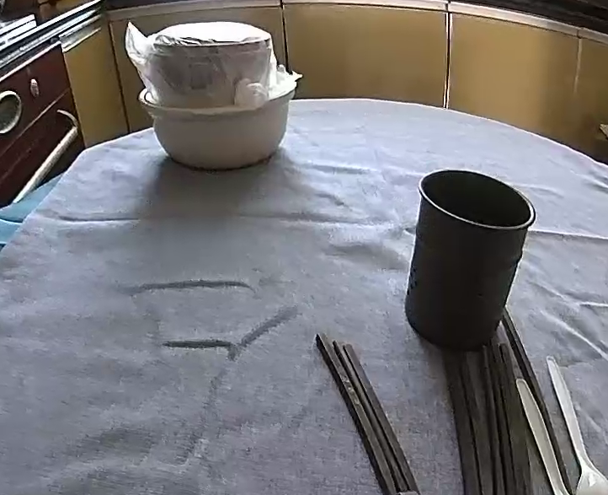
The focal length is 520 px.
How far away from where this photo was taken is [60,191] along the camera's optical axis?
1.799 feet

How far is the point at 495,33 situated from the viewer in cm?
125.0

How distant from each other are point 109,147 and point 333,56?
0.777m

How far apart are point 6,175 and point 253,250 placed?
387 mm

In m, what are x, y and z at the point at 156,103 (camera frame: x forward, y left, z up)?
(0.559, 0.158, 0.168)

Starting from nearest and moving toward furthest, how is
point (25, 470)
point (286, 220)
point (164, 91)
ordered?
point (25, 470)
point (286, 220)
point (164, 91)

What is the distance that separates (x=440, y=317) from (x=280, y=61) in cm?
105.2

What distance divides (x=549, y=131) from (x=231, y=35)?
1.187 meters

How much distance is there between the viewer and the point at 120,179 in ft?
1.889

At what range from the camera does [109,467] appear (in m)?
0.263

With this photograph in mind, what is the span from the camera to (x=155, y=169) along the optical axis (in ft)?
1.959

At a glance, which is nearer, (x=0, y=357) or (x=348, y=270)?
(x=0, y=357)

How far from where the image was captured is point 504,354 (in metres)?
0.357

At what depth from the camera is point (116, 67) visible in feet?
3.934

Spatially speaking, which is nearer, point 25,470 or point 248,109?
point 25,470

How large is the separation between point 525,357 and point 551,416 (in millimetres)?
53

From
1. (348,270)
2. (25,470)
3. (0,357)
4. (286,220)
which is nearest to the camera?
(25,470)

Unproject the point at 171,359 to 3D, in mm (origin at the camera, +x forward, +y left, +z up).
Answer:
(339, 90, -76)

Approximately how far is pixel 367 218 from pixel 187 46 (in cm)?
25.6

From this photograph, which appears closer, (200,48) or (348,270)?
(348,270)

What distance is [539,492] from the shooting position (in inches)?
10.49

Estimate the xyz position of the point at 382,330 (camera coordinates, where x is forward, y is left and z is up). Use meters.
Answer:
(0.374, -0.059, -0.058)

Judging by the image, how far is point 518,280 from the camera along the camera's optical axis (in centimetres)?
43.7
